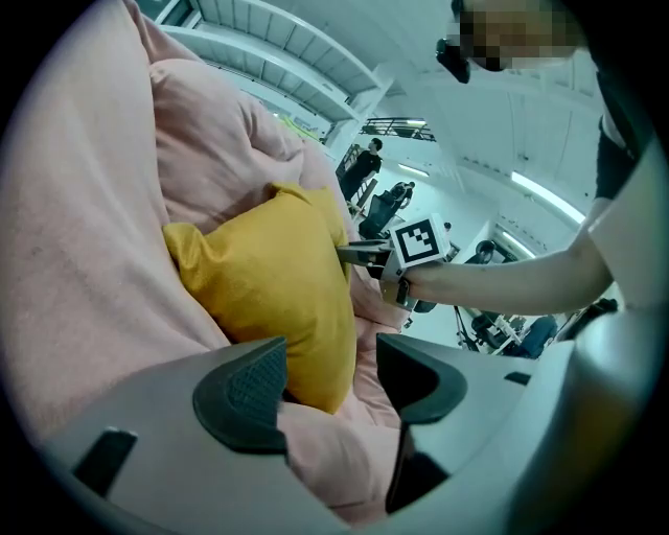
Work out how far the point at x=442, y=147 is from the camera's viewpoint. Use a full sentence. From the lens, the point at x=442, y=147 is about 223.2 centimetres away.
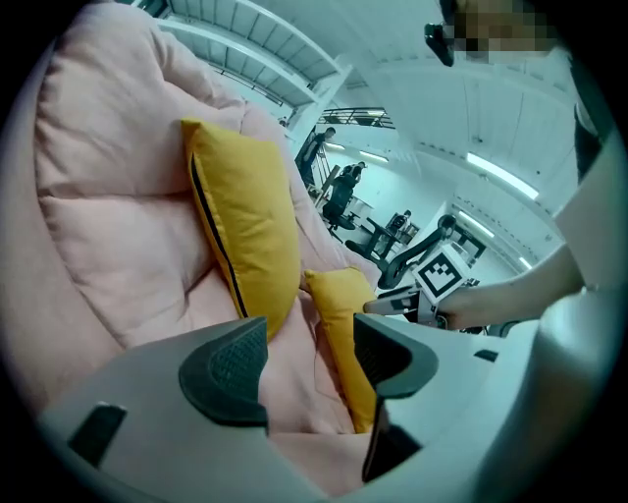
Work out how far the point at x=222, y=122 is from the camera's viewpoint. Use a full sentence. From the lens, the point at x=222, y=122 is about 18.1 centimetres away.
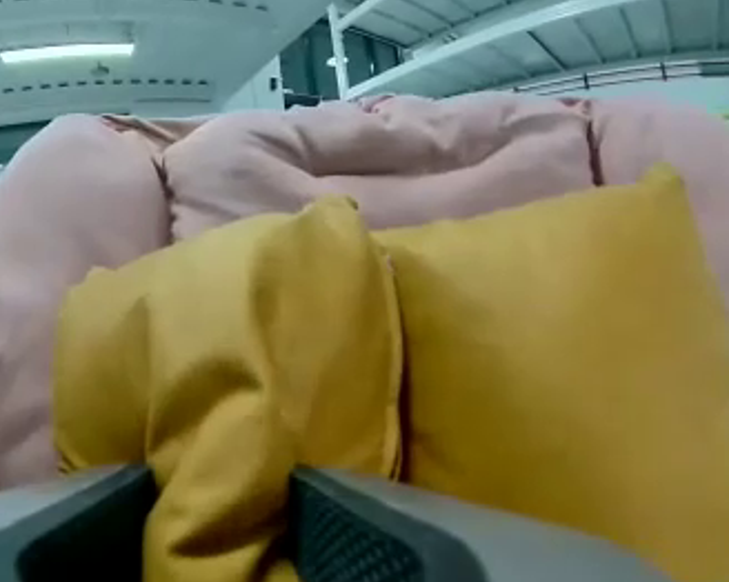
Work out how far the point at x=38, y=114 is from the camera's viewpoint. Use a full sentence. From the lens, the point at x=38, y=114 is about 253.3 centimetres away.
